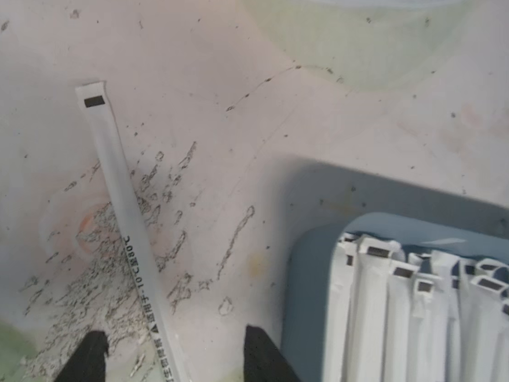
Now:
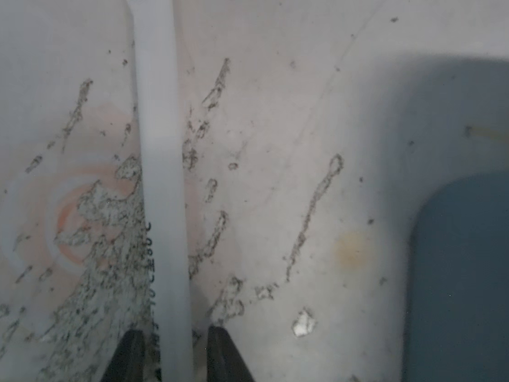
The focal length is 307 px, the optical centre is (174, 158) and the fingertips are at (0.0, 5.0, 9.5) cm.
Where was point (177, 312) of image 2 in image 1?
[154, 291]
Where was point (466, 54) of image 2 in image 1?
[321, 160]
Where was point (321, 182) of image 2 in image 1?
[241, 220]
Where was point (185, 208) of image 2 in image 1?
[161, 226]
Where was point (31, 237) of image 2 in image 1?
[60, 233]
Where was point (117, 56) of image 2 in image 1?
[131, 130]
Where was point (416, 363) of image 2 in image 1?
[287, 333]
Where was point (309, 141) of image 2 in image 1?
[236, 196]
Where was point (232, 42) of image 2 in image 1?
[198, 133]
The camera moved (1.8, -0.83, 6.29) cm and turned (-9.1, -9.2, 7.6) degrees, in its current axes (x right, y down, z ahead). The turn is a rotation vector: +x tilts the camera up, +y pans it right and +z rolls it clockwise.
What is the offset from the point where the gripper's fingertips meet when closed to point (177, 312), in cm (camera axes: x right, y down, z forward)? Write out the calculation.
Match in image 1: (154, 291)
Lens distortion: small
Corrected for the turn = (154, 291) rotated by (9.1, 9.2, -7.6) degrees = (217, 235)
Disparity in y = 235 − 312 = -77 px
Pixels from centre = 235 − 158 = 77 px
Depth = (focal length × move down − pixels from centre × move ahead) ÷ disparity = (307 × (-0.83) − 77 × 6.29) ÷ (-77) = (-254.81 − 484.33) ÷ (-77) = -739.14 ÷ (-77) = 9.6 cm
Right of the camera ≈ 0.1 cm
Down from the camera ≈ 4.5 cm
Offset = (right, down, depth) − fingertips = (0.1, 4.5, 9.6) − (0.0, 5.0, 9.5) = (0.1, -0.5, 0.1) cm
Between the fingers? yes
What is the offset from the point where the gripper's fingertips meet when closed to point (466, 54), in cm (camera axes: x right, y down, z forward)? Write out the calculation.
Match in image 1: (321, 160)
Lens distortion: small
Corrected for the turn = (321, 160) rotated by (9.1, 9.2, -7.6) degrees = (386, 83)
Disparity in x = 386 − 466 = -80 px
Pixels from centre = 386 − 174 = 212 px
Depth = (focal length × move right − pixels from centre × move ahead) ÷ disparity = (307 × 1.8 − 212 × 6.29) ÷ (-80) = (552.6 − 1333.48) ÷ (-80) = -780.88 ÷ (-80) = 9.8 cm
Right of the camera ≈ 9.4 cm
Down from the camera ≈ -3.1 cm
Offset = (right, down, depth) − fingertips = (9.4, -3.1, 9.8) − (0.0, 5.0, 9.5) = (9.4, -8.1, 0.3) cm
Between the fingers? no
